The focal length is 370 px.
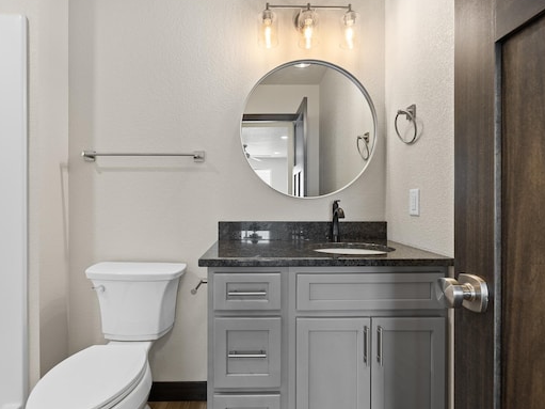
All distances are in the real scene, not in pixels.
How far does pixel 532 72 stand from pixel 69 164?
2042 millimetres

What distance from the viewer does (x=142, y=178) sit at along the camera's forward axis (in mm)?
1967

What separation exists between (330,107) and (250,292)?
117 cm

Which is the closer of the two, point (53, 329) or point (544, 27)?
point (544, 27)

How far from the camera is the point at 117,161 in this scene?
1.96m

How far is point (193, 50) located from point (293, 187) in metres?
0.92

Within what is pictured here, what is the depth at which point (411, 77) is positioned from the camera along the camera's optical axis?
1.68m

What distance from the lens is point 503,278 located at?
59cm

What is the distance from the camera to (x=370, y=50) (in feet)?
6.68

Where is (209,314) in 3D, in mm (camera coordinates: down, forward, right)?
(398, 1307, -229)

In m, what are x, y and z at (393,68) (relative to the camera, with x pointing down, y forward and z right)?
(-0.69, 1.91, 0.61)

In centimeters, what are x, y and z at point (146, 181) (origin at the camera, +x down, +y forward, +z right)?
(-13, 197, -69)

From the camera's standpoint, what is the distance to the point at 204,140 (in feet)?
6.53

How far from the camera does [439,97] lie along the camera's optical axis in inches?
56.2

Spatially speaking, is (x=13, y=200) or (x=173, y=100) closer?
(x=13, y=200)

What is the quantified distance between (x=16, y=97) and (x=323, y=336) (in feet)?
5.45

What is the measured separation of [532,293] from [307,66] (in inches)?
67.8

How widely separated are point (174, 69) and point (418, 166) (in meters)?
1.34

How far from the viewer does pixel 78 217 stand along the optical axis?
195cm

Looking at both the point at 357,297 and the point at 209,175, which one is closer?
the point at 357,297

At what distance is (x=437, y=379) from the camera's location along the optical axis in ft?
4.35

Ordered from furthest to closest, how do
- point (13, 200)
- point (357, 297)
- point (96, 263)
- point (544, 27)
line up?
point (96, 263) > point (13, 200) > point (357, 297) > point (544, 27)

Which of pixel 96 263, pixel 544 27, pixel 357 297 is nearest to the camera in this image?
pixel 544 27
